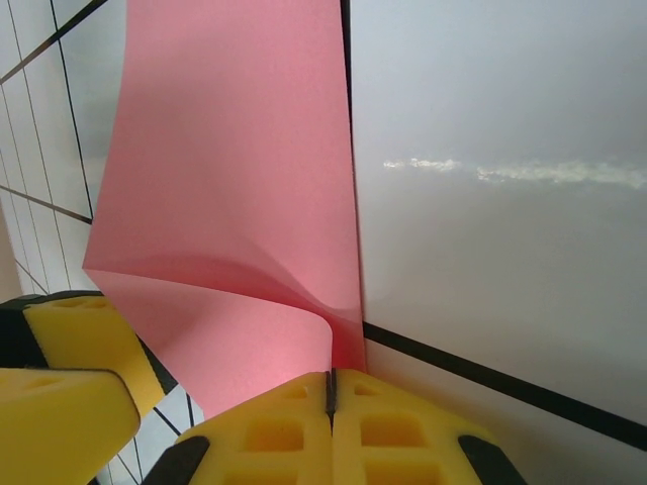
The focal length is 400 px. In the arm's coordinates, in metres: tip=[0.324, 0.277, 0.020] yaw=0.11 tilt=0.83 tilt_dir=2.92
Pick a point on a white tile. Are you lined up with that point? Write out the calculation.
White tile: pixel (53, 115)
Where the gripper would land if lowered straight down: (355, 380)
Error right in the image ≈ -0.242 m
Error up in the image ≈ 0.084 m
Image right, in the arm's axes = (cos(yaw), sin(yaw)) = (cos(0.11), sin(0.11)) = (0.994, 0.110)
Image up, in the arm's axes = (-sin(yaw), cos(yaw)) = (-0.110, 0.994)
Move = error right · image right + error up · image up = -0.242 · (0.994, 0.110) + 0.084 · (-0.110, 0.994) = (-0.250, 0.057) m
New position = tip + move = (0.324, 0.277) + (-0.250, 0.057) = (0.074, 0.334) m
Distance to move = √((-0.250)² + 0.057²) = 0.256 m
Lined up (within 0.02 m)? 0.256 ≥ 0.02, so no
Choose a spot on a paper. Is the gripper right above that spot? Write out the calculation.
Paper: pixel (225, 212)
Where the gripper would land if lowered straight down: (355, 380)
Error right in the image ≈ -0.042 m
Error up in the image ≈ 0.040 m
Image right, in the arm's axes = (cos(yaw), sin(yaw)) = (cos(0.11), sin(0.11)) = (0.994, 0.110)
Image up, in the arm's axes = (-sin(yaw), cos(yaw)) = (-0.110, 0.994)
Move = error right · image right + error up · image up = -0.042 · (0.994, 0.110) + 0.040 · (-0.110, 0.994) = (-0.046, 0.035) m
New position = tip + move = (0.324, 0.277) + (-0.046, 0.035) = (0.278, 0.312) m
Distance to move = √((-0.046)² + 0.035²) = 0.058 m
Lined up (within 0.02 m)? 0.058 ≥ 0.02, so no
